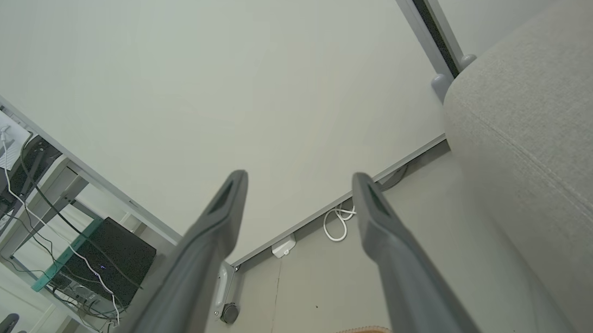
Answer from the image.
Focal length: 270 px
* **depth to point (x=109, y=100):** 72.5 cm
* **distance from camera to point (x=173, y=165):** 82.6 cm
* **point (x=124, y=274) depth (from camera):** 189.7 cm
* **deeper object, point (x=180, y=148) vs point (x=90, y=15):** Point (x=180, y=148)
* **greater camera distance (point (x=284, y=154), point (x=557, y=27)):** Point (x=284, y=154)
